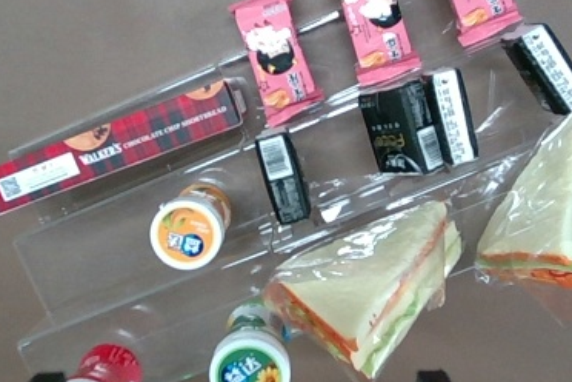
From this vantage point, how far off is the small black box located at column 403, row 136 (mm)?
465 mm
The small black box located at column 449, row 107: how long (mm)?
74 mm
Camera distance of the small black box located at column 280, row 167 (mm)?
468 mm
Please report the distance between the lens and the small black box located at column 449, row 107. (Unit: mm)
456 mm
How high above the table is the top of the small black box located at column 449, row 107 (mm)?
144 mm
